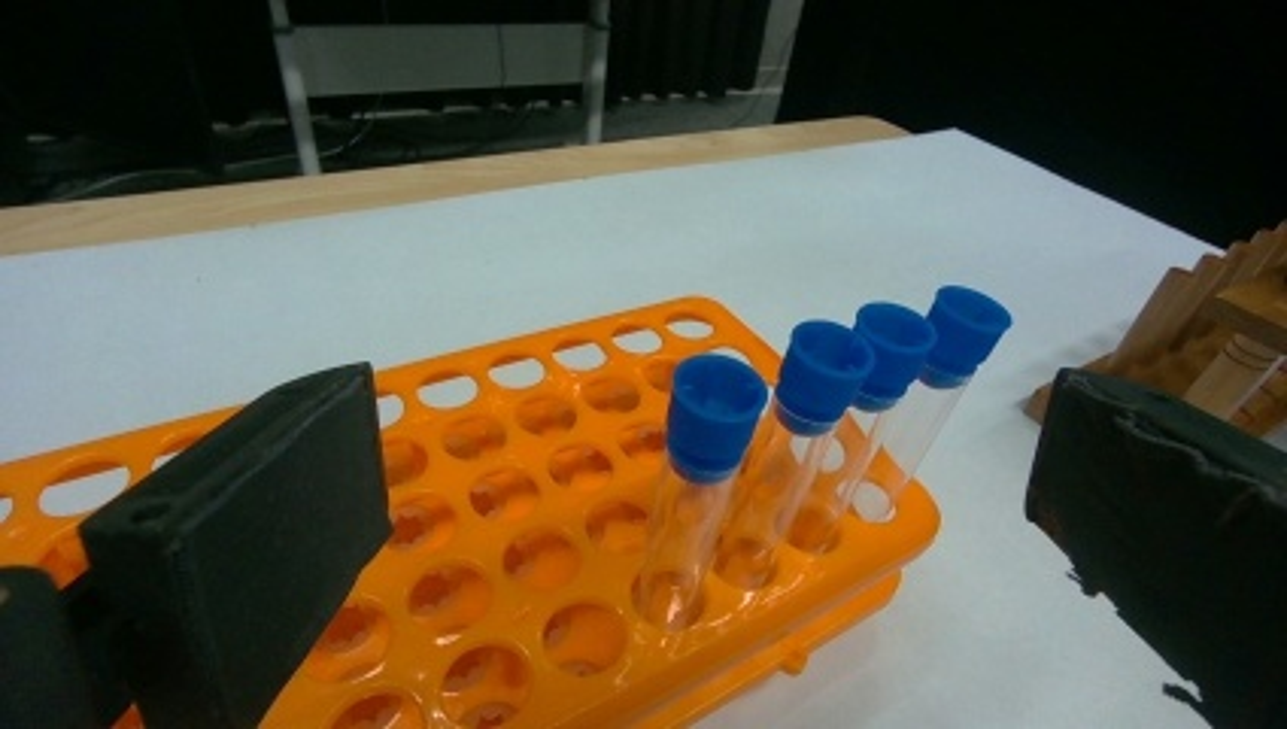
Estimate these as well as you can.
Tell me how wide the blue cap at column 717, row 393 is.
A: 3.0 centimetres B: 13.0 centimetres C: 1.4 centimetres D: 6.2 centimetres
C: 1.4 centimetres
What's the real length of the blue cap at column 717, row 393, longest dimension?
2.2 centimetres
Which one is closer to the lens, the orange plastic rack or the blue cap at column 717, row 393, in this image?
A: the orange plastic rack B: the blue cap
B: the blue cap
